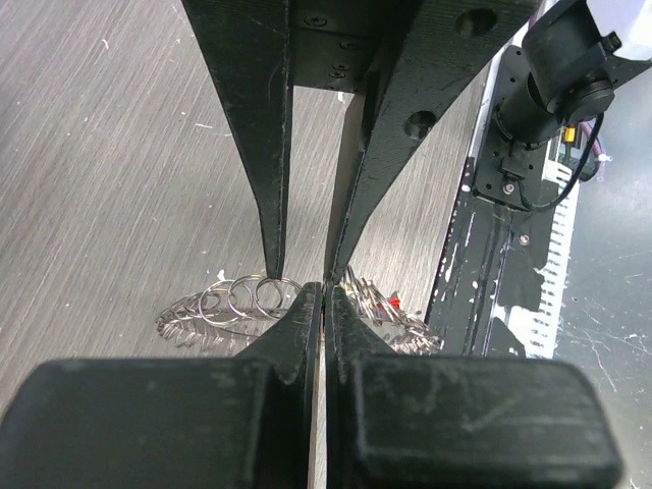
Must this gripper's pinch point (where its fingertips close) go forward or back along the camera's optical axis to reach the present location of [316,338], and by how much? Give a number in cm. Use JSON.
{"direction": "back", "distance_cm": 5.5}

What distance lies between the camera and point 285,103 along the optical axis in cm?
10.2

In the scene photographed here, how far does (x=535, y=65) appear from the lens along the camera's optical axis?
34.0 cm

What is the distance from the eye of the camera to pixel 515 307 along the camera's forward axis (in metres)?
0.391

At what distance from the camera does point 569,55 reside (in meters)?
0.310

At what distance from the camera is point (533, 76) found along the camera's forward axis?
353mm

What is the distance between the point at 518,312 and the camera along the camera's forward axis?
0.389 m

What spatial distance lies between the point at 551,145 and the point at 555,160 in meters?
0.020

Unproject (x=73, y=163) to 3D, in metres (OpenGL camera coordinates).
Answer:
(-0.238, 0.078, -0.373)

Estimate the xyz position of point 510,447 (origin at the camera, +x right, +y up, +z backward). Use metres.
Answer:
(0.014, -0.015, -0.030)

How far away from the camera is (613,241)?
16.69 inches

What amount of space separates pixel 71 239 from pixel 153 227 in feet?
0.232

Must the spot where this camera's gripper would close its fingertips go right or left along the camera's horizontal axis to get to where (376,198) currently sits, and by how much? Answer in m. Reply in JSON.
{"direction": "right", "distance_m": 0.018}

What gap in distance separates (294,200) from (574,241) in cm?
29.6

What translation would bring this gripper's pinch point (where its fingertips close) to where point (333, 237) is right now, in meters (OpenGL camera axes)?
(0.005, 0.020, 0.000)

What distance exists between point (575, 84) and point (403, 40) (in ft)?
1.016

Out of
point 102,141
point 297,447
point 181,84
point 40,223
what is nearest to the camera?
point 297,447

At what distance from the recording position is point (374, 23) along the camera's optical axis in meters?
0.101

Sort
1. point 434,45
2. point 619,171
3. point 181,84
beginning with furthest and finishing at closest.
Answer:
point 619,171 > point 181,84 > point 434,45

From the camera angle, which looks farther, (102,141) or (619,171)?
(619,171)

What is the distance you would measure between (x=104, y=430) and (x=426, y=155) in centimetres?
42.7

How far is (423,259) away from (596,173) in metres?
0.234

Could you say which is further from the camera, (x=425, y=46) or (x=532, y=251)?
(x=532, y=251)

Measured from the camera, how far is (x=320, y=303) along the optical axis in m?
0.121

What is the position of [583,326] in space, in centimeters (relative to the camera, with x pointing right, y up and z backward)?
(25.7, -8.0, -39.4)

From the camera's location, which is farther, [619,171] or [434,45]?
[619,171]

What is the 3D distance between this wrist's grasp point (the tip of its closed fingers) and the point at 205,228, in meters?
0.252
